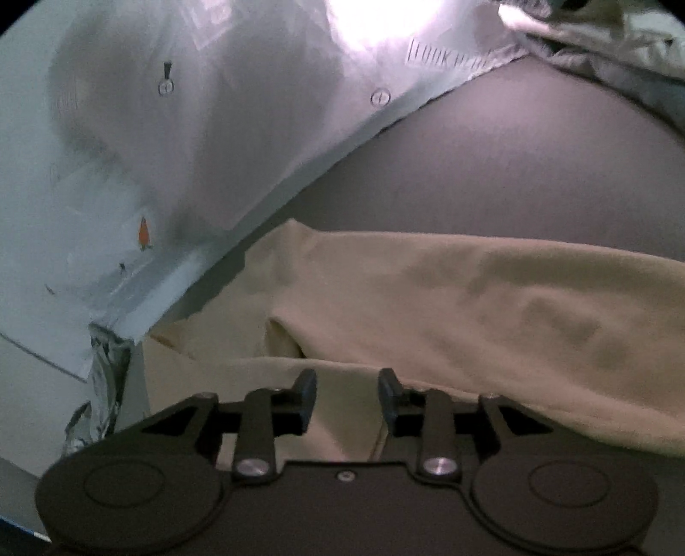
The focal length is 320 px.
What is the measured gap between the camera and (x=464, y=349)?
0.548 feet

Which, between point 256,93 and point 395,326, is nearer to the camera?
point 395,326

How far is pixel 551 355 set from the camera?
13.3 cm

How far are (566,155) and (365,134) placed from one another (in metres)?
0.281

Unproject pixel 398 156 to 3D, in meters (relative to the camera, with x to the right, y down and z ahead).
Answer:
(0.055, -0.152, 0.324)

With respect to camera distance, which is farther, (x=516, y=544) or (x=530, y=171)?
(x=530, y=171)

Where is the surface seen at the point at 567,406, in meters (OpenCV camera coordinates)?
(0.101, 0.051, 0.114)

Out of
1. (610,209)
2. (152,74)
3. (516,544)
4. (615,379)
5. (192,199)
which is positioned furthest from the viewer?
(192,199)

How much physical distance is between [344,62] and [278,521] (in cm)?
43.7

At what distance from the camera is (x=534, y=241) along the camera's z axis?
16.9cm

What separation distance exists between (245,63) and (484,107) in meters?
0.288

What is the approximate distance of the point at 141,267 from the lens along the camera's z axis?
1.688 feet

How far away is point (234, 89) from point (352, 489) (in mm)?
431

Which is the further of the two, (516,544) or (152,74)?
(152,74)

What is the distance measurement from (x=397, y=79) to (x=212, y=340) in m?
0.416

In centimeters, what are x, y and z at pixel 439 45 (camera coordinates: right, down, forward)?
(11.9, -32.7, 30.9)

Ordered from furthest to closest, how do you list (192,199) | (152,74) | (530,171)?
(192,199)
(152,74)
(530,171)

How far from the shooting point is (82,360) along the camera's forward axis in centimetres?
71.8

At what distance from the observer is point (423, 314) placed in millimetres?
197

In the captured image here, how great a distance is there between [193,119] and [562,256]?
436 mm

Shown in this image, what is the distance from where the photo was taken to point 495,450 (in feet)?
0.205

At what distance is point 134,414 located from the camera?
0.499m

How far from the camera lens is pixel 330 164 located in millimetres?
422
